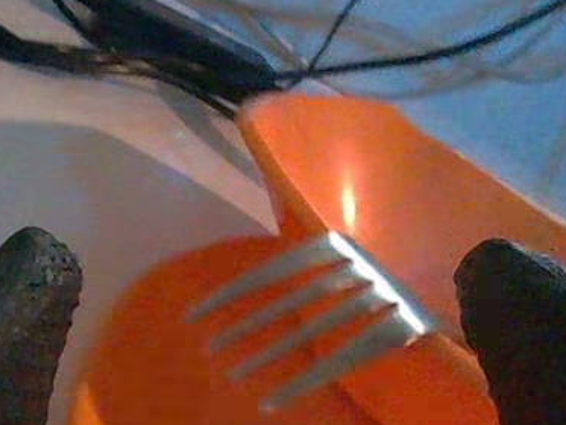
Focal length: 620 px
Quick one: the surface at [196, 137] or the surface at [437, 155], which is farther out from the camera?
surface at [196, 137]
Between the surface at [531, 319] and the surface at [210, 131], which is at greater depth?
surface at [210, 131]
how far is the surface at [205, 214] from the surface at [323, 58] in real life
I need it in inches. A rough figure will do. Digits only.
10
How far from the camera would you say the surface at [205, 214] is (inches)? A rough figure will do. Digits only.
10
